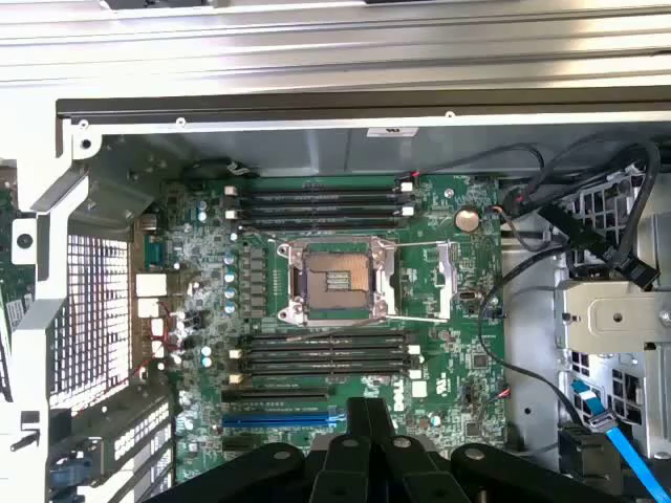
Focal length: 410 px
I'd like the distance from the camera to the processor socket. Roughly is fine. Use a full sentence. Along the camera's viewing axis, the processor socket is 356 mm out.
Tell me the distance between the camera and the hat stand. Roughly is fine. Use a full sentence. No hat stand in view, so I can't say.
